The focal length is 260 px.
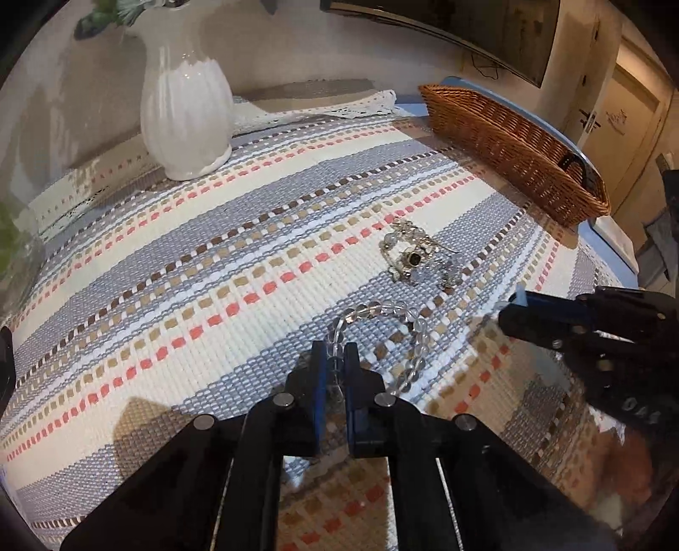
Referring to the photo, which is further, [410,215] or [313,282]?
[410,215]

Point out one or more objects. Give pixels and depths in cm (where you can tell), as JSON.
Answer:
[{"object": "clear bead bracelet", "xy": [384, 313]}, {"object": "dark stone", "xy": [418, 258], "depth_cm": 16.5}, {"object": "striped cloth", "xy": [178, 271], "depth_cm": 15.0}, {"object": "white vase", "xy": [184, 114], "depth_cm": 14.7}]

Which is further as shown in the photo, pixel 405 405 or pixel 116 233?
pixel 116 233

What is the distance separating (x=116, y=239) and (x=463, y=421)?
25.8 centimetres

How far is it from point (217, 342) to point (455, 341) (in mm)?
133

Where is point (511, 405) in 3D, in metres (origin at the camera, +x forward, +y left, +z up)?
(0.116, -0.103, -0.073)

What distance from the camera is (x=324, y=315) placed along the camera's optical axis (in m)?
0.142

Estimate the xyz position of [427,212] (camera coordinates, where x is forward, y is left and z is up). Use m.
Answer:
(0.201, -0.074, 0.058)

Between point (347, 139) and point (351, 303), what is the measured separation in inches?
8.22

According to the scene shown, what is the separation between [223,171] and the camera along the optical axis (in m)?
0.214

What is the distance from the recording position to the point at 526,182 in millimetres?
233

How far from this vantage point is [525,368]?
0.130 meters

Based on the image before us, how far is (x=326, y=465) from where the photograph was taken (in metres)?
0.098

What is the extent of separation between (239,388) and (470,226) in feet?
0.680

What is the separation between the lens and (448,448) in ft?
0.201

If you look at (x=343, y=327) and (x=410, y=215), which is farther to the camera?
(x=410, y=215)

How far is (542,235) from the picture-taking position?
20.9 centimetres

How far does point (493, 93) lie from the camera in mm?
342
